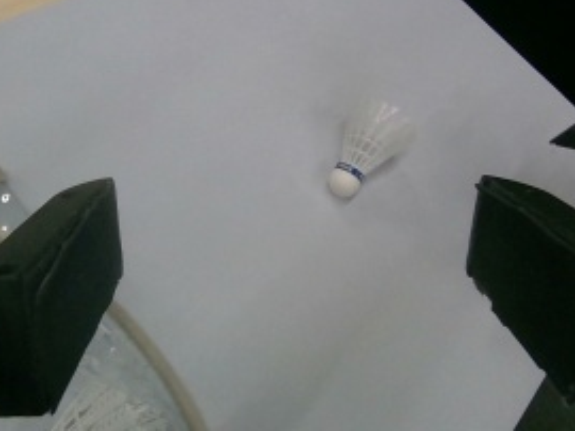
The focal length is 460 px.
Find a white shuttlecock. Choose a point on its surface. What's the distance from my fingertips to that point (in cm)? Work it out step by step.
Where the fingertips would meet: pixel (289, 205), depth ≈ 11.4 cm
White shuttlecock: pixel (380, 133), depth ≈ 37.2 cm
Ahead = object depth - fingertip depth = 37.2 - 11.4 = 25.8 cm
Right of the fingertips ≈ 9.5 cm
Down from the fingertips ≈ -4.1 cm
Distance = √(ahead² + right² + down²) = √(25.8² + 9.5² + (-4.1)²) = 27.8 cm
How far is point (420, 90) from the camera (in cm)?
46.9
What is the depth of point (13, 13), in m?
0.40
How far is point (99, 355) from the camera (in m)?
0.29
